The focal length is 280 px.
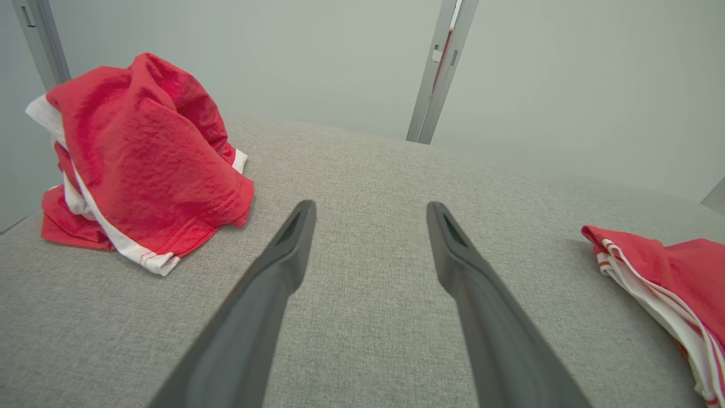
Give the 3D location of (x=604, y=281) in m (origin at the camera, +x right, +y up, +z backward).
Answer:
(0.236, -0.085, -0.259)

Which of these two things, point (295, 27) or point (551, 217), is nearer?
point (551, 217)

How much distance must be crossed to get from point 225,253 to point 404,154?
0.929ft

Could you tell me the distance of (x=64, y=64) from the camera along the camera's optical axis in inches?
28.83

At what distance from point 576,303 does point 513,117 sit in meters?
0.64

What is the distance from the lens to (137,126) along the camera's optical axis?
0.609 ft

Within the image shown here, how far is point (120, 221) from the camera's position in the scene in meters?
0.19

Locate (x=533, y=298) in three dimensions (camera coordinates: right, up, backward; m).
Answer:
(0.146, -0.088, -0.230)

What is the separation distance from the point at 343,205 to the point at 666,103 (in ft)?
3.15

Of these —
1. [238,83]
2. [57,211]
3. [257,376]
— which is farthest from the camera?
[238,83]

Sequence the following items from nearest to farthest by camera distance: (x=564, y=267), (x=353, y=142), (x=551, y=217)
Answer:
(x=564, y=267) → (x=551, y=217) → (x=353, y=142)

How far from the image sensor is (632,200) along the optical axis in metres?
0.43

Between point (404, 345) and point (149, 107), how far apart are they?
0.24m

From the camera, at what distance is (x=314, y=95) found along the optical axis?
0.75 m

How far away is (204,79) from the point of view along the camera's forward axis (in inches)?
29.20

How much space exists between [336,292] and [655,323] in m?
0.28

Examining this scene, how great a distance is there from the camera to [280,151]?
0.36 meters

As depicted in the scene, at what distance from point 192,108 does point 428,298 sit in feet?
0.81

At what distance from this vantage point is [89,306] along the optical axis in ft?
0.57

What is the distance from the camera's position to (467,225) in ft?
0.96

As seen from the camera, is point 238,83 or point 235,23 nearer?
point 235,23

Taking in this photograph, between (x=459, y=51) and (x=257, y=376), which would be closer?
(x=257, y=376)

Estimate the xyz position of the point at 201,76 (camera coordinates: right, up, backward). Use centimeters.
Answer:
(-43.0, 32.1, -73.6)
